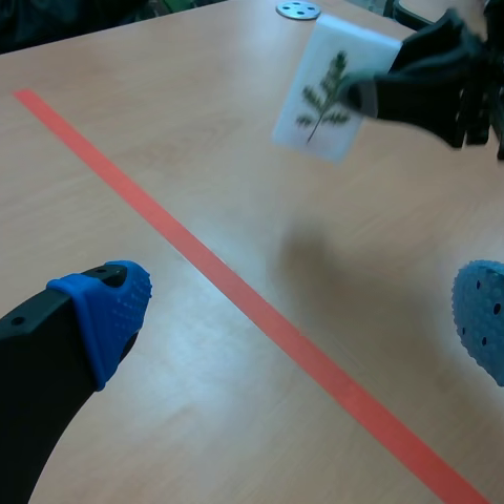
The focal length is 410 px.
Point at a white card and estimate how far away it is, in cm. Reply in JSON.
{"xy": [315, 125], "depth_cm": 30.4}
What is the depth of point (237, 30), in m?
0.56
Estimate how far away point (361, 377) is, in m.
0.27
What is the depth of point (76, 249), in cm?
31.3
